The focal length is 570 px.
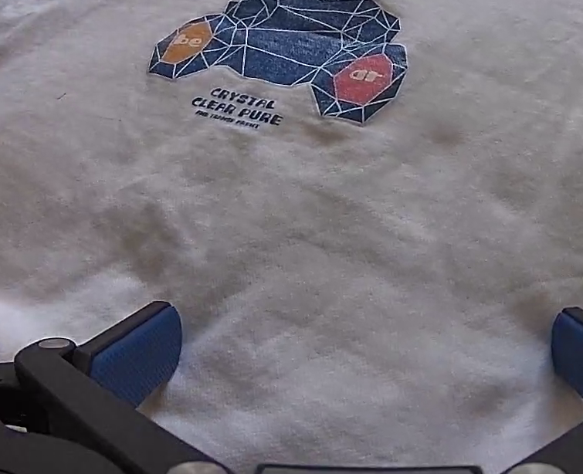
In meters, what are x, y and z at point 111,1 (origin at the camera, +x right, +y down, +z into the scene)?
(-0.091, -0.111, 0.255)

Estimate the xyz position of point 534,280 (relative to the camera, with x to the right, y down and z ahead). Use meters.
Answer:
(0.065, 0.013, 0.146)

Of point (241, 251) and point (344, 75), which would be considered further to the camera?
point (344, 75)

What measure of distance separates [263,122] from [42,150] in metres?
0.085

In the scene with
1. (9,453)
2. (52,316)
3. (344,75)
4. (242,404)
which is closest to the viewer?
(9,453)

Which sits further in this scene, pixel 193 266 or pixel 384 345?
pixel 193 266

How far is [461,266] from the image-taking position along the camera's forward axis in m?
0.152

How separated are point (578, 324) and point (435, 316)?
38 mm

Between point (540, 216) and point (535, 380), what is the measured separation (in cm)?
5.1

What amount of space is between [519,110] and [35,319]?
0.553 feet

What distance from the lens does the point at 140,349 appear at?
0.390 ft

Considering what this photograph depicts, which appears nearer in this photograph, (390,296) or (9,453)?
(9,453)

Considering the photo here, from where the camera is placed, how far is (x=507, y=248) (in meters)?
0.152

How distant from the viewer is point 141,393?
119 mm

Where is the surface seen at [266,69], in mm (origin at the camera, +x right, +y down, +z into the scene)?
(-10, -61, 207)

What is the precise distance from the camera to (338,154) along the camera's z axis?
0.586 feet

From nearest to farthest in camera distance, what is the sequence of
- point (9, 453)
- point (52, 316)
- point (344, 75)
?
point (9, 453) → point (52, 316) → point (344, 75)

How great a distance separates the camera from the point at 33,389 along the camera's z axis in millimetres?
85

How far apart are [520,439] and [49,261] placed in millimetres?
145

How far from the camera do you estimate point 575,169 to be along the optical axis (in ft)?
0.533

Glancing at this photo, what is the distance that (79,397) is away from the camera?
0.080 meters

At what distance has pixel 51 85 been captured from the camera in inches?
8.66

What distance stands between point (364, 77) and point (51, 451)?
0.540ft
